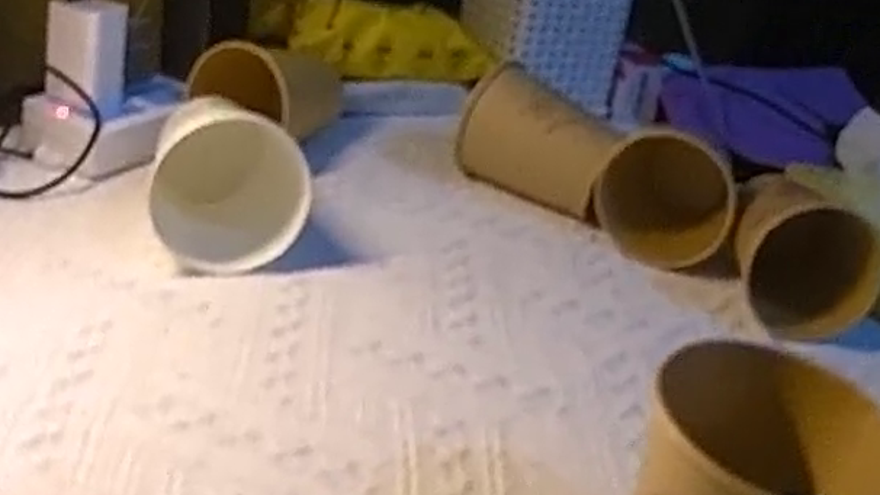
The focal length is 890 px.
Input: Compared to the white cup at column 230, row 190, is the tan paper cup at column 536, row 145 more to the left or to the right in this photo?
Output: right
Input: Would a person carrying the white cup at column 230, row 190 over to the white basket at column 561, row 21 have to move it toward the right or the left side of the photo?
Output: right
Input: Measured from the camera, is the white cup at column 230, row 190 closer or farther than the white basket at column 561, row 21?
Output: closer
